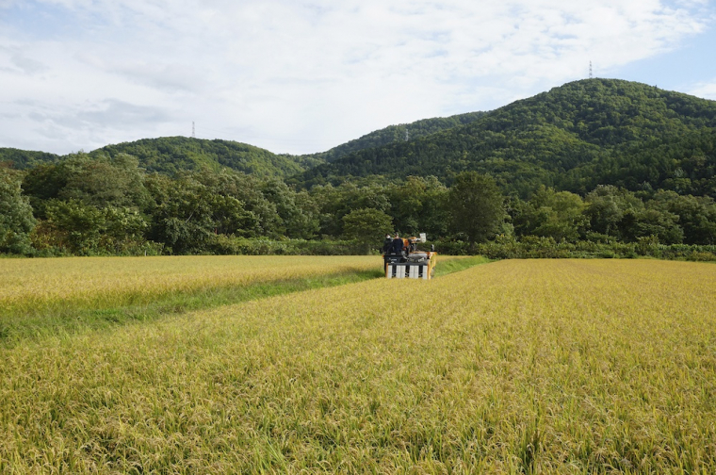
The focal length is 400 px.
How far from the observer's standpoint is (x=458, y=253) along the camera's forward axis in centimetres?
5466

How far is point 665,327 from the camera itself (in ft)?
25.3

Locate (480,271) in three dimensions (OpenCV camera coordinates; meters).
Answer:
(7.92, 2.22, 25.84)

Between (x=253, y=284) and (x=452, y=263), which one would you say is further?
(x=452, y=263)

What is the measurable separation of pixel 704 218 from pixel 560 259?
99.4 ft

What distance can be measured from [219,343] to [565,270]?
88.0 feet

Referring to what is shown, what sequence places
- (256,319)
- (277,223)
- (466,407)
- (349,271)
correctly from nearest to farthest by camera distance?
1. (466,407)
2. (256,319)
3. (349,271)
4. (277,223)

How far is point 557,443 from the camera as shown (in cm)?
315

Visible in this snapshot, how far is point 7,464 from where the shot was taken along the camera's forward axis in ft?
10.0

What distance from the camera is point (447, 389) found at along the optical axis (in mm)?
4098

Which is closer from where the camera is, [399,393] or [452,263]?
[399,393]

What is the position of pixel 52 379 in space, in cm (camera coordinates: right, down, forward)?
(-365, 169, 479)

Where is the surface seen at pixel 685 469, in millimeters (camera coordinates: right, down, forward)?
(2312, 1640, 2832)

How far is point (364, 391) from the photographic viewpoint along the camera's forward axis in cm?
414

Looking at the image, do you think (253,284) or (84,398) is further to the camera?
(253,284)

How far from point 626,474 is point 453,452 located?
114 centimetres

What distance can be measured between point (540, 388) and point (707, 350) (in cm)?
388

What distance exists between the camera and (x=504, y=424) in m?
3.41

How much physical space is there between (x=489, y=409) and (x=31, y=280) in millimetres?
15389

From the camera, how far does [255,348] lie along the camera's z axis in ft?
19.3

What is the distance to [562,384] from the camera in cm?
441

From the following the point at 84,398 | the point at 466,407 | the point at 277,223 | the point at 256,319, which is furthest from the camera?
the point at 277,223

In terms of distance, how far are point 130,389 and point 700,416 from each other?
5.55 meters
